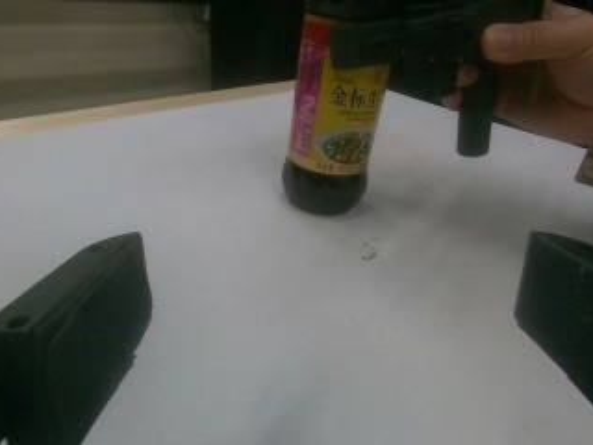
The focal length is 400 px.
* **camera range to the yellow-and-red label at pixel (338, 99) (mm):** 254
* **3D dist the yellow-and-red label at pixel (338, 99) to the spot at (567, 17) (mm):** 138
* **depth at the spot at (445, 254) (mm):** 280
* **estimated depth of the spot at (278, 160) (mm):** 379
